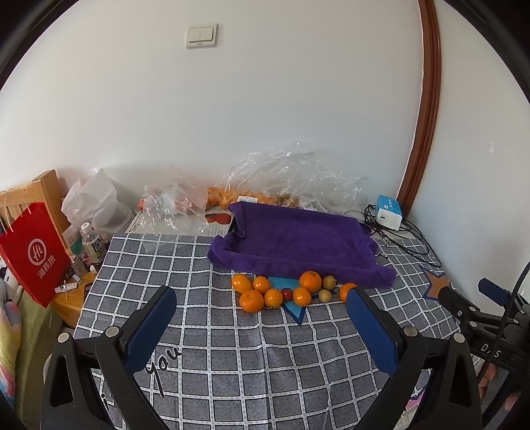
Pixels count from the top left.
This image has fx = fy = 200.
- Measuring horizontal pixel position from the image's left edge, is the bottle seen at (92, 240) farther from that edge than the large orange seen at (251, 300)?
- no
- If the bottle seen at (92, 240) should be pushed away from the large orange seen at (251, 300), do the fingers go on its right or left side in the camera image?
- right
